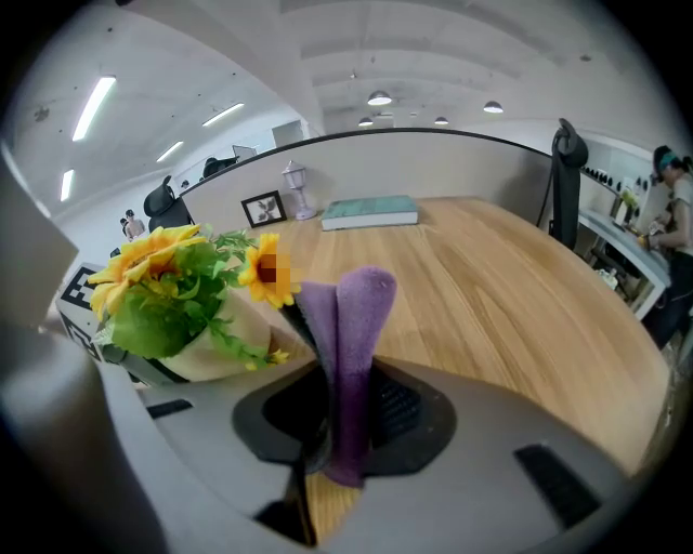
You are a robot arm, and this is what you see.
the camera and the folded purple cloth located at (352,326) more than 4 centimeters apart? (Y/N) Y
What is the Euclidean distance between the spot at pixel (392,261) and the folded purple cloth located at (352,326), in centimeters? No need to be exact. Roughly 20 centimeters.
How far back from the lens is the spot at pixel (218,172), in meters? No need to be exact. It's 0.46 meters away.
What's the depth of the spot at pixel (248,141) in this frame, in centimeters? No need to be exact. It's 333 centimeters away.
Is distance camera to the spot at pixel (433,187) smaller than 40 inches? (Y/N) Y
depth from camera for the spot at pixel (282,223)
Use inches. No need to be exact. It's roughly 21 inches from the lens.
